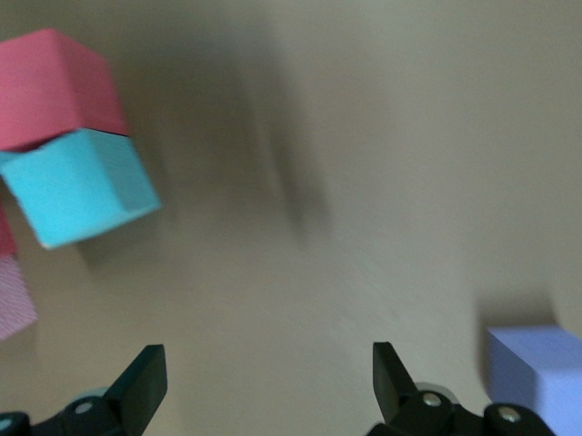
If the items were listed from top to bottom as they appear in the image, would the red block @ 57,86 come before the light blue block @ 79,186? yes
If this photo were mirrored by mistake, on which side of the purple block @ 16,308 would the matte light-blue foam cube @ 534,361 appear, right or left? left
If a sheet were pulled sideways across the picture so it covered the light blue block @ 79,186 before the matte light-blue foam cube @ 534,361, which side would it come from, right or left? left
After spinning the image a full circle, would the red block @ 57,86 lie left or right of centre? left
